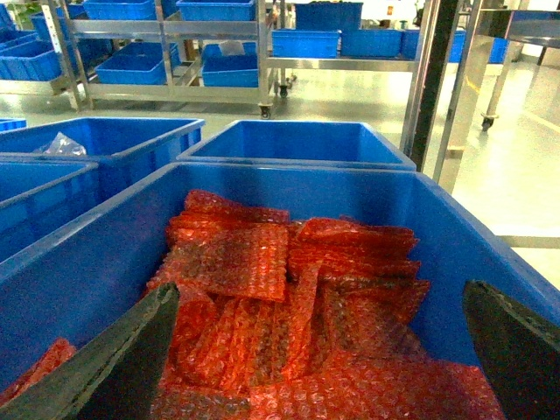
- Must the jaws be moved left so they line up with the large blue bin seen at column 44, row 194? Reply YES or NO.
- YES.
- How far ahead of the fingertips, along the approach axis, is the large blue bin seen at column 44, row 194? Roughly is fine. Don't use digits.
- Twenty-eight centimetres.
